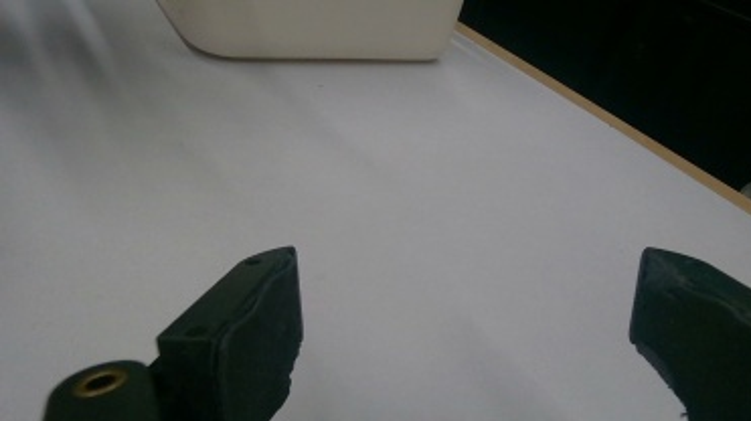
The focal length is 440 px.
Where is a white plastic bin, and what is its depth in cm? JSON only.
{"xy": [258, 29], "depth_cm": 31.6}
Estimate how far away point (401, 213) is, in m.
0.246
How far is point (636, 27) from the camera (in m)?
1.336
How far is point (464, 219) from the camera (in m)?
0.257
